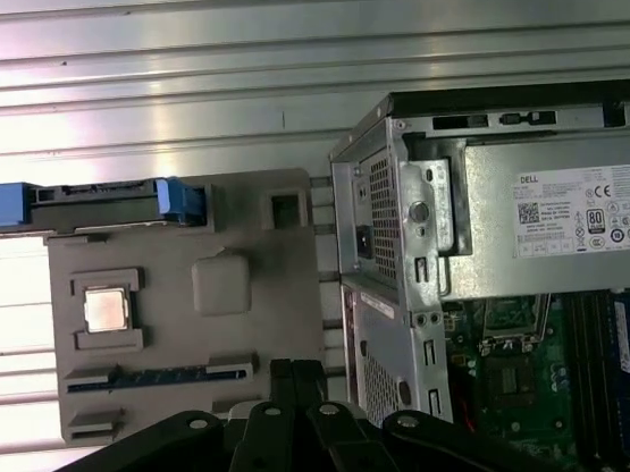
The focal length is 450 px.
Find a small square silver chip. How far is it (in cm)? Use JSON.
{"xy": [106, 304], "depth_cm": 35.2}
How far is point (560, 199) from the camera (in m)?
0.223
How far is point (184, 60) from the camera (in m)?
0.384
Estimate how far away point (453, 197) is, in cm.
21.1
